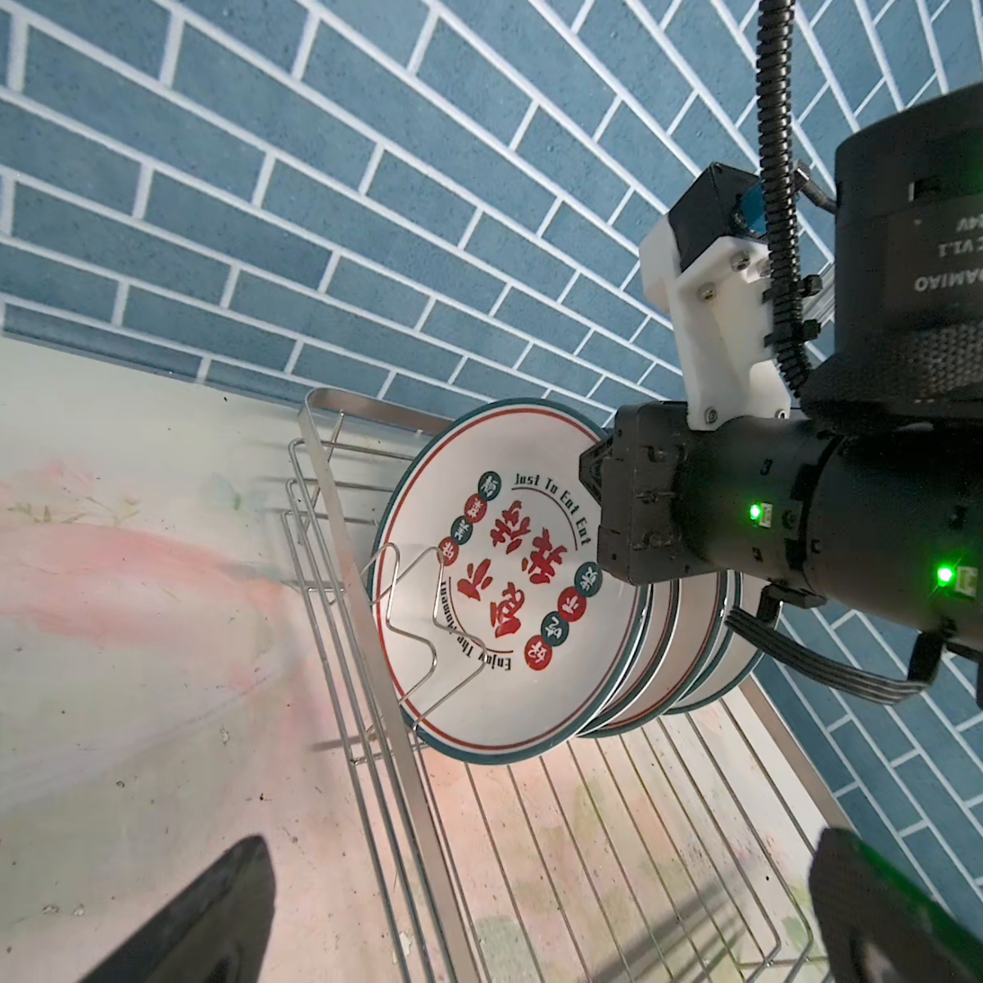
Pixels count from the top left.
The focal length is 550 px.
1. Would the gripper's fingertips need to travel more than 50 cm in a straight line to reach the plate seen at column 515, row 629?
no
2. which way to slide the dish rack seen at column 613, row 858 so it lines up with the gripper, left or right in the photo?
left
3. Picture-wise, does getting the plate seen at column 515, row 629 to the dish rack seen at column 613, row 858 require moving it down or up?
down
